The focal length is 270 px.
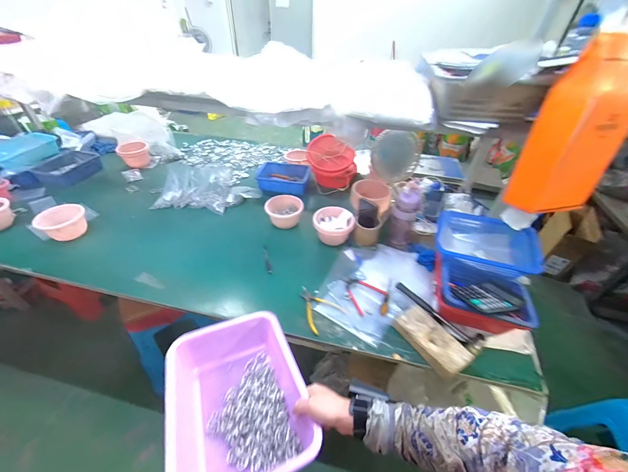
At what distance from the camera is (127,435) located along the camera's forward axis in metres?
1.16

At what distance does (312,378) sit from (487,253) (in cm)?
96.9

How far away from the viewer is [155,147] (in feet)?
5.07

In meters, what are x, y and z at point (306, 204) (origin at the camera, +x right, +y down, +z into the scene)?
(-0.037, -0.154, 1.320)

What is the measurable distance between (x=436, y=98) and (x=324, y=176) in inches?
26.83

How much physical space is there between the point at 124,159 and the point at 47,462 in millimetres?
1357

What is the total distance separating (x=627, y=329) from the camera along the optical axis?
69.35 inches

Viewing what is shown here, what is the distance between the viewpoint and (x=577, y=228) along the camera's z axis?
2.06 metres

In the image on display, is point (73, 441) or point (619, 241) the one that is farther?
point (619, 241)

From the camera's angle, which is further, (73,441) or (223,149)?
(223,149)

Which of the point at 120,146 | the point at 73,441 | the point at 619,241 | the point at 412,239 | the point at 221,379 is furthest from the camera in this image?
the point at 619,241

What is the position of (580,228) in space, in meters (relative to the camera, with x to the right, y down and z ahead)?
(2.041, -0.057, 2.052)

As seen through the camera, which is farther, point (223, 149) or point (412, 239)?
point (223, 149)

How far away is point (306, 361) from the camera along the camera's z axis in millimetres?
1352

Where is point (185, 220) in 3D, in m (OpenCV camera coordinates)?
(-0.555, -0.067, 1.155)

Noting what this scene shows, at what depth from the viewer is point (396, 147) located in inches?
43.87

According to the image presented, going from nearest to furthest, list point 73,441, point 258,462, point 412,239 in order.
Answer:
point 258,462, point 412,239, point 73,441

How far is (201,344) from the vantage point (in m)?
0.58

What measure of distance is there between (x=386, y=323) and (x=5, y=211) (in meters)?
1.49

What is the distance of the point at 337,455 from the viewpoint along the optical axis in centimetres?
121.4

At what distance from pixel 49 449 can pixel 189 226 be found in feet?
3.54

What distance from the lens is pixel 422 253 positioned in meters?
1.01

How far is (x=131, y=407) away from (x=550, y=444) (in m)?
1.53
